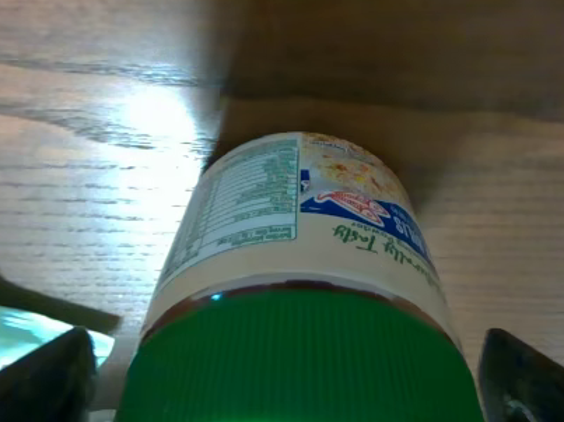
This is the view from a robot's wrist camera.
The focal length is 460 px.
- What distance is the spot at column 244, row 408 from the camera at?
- 5.8 centimeters
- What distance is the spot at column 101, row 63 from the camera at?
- 11.7 centimeters
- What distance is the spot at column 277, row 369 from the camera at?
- 6.2 centimeters
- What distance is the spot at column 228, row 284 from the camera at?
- 7.7 centimeters
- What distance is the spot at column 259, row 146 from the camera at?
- 11.8 centimeters
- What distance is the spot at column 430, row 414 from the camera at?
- 6.2 centimeters
